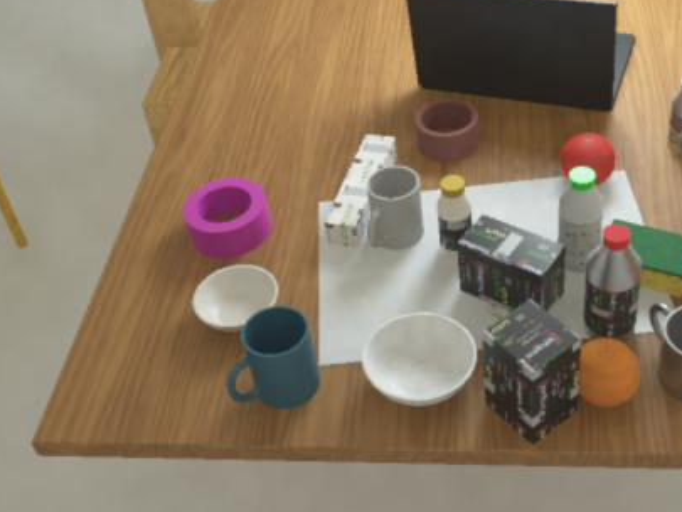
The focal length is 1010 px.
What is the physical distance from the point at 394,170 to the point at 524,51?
308 millimetres

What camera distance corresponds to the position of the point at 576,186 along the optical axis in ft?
3.922

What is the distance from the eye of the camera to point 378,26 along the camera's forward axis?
1768mm

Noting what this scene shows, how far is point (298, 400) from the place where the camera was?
1174mm

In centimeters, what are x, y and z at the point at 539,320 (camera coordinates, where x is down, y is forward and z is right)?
(6.8, 106.4, 21.0)

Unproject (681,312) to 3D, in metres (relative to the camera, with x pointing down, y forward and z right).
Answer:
(0.063, 1.116, 0.379)

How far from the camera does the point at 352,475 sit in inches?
80.94

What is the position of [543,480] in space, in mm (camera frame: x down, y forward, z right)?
(441, 1989, 397)

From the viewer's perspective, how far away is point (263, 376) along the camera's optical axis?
3.761 feet

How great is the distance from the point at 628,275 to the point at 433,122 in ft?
1.631

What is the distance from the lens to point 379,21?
1.779 metres

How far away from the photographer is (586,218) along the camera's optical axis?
121.1 cm

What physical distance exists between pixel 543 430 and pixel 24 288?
5.917ft

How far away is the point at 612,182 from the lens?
139.1 centimetres

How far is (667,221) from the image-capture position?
1.324 metres
